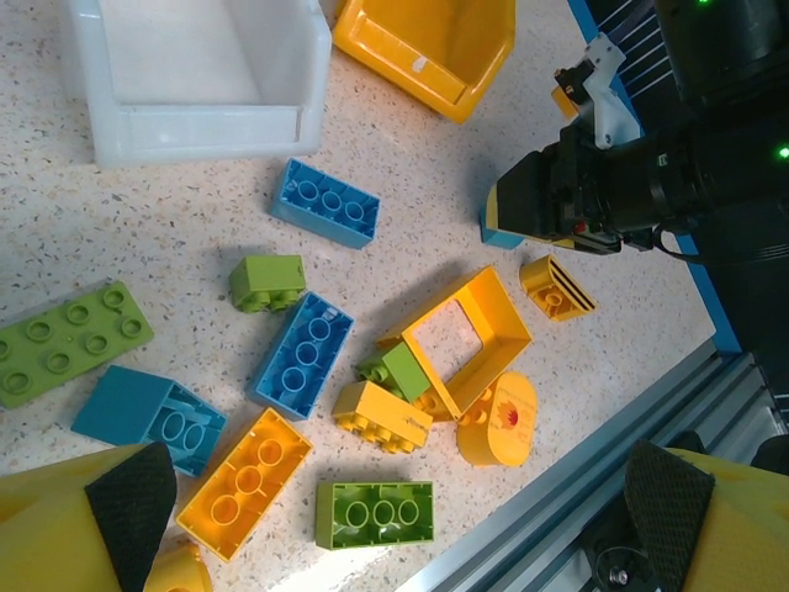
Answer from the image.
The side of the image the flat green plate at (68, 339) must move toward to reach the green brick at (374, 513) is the right.
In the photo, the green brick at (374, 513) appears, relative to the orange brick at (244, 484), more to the right.
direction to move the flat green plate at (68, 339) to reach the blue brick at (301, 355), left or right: right
